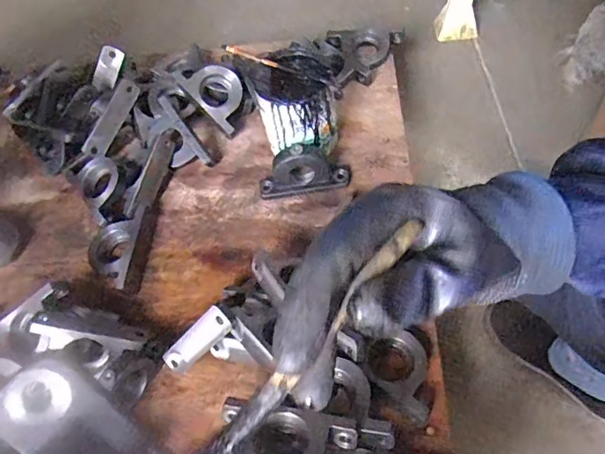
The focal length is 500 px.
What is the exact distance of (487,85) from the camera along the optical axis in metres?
1.038

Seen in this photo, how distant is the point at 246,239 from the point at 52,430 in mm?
602

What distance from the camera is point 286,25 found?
1.421m

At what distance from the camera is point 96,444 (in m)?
0.222

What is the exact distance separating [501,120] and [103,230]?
768 mm

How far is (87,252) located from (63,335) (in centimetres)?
18.8

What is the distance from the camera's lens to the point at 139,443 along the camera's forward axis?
229mm

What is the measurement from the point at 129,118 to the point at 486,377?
2.513 feet

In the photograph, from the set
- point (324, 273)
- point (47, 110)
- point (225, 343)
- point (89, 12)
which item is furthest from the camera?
point (89, 12)

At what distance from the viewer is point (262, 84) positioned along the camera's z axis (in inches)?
30.34

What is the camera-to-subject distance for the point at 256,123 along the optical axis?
3.082ft

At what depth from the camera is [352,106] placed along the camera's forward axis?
0.939 meters

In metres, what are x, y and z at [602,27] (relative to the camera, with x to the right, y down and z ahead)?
(0.489, -0.324, 0.813)

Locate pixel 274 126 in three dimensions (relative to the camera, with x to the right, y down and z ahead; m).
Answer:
(-0.045, -0.164, 0.816)

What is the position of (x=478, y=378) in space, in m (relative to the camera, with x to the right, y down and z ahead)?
(0.261, 0.225, 0.741)

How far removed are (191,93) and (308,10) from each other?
25.10 inches

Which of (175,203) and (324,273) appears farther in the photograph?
(175,203)

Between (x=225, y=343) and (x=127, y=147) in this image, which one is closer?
(x=225, y=343)

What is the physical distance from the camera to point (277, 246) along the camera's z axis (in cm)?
79.6

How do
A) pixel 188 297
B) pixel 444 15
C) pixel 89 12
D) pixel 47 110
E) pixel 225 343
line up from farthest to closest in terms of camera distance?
pixel 89 12, pixel 444 15, pixel 47 110, pixel 188 297, pixel 225 343

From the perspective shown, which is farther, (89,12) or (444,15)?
(89,12)

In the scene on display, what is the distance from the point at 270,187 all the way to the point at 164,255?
21.0 centimetres

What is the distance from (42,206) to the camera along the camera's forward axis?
911 millimetres
